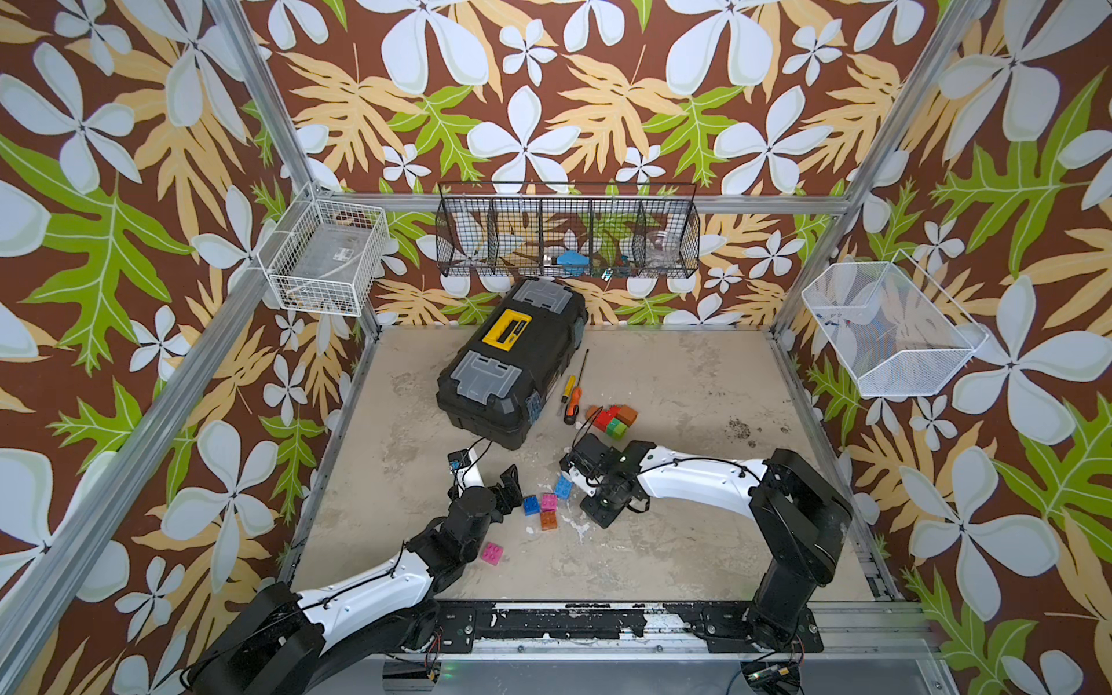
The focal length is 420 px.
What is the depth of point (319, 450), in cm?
101.6
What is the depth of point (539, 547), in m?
0.855
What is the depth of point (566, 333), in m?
1.016
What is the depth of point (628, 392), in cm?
109.1
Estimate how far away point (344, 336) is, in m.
1.117
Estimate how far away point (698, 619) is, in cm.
77.1
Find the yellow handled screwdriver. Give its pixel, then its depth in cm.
(570, 383), 109.2 cm
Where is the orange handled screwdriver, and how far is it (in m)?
(574, 399), 1.060 m
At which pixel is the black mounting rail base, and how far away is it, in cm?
(463, 628), 75.5 cm
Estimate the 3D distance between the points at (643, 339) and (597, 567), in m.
0.634
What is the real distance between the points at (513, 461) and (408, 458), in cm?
24.1
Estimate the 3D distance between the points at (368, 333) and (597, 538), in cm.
87.0
